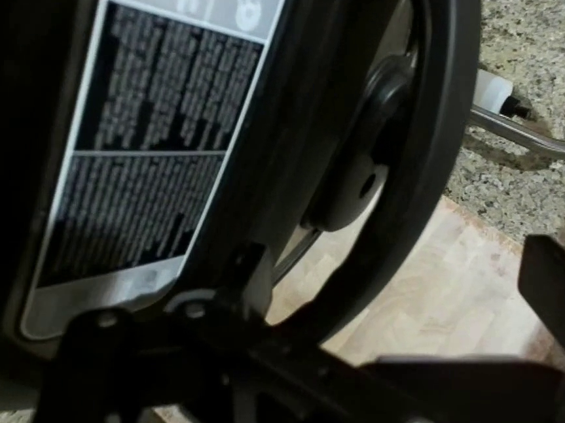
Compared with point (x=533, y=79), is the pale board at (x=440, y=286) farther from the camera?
no
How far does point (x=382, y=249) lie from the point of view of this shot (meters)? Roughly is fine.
approximately 0.13 meters
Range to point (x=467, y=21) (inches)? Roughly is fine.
approximately 4 inches
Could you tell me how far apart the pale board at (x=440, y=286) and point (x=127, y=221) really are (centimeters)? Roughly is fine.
approximately 43 centimeters
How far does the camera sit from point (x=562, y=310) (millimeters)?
approximately 132 millimeters
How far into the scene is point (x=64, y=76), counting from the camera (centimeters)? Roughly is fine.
approximately 9 centimeters
